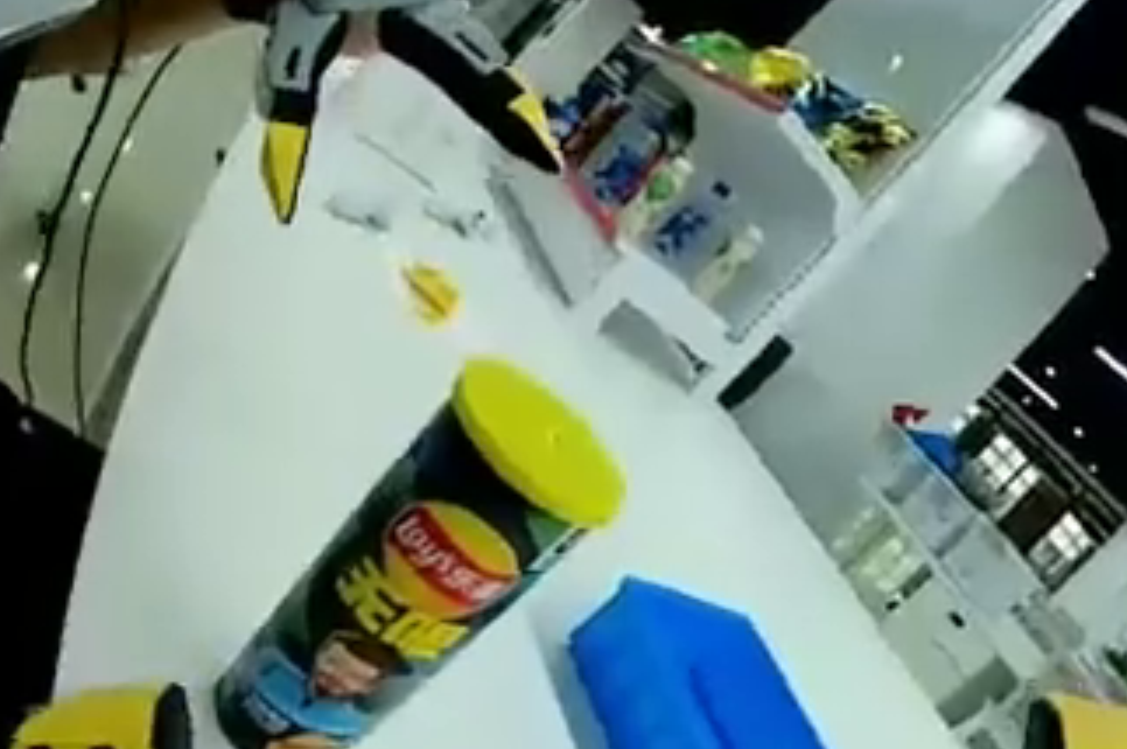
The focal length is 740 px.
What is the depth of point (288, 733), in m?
0.255
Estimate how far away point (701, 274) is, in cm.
151.3
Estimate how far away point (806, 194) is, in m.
1.467
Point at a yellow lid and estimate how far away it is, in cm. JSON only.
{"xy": [544, 449], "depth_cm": 24.4}
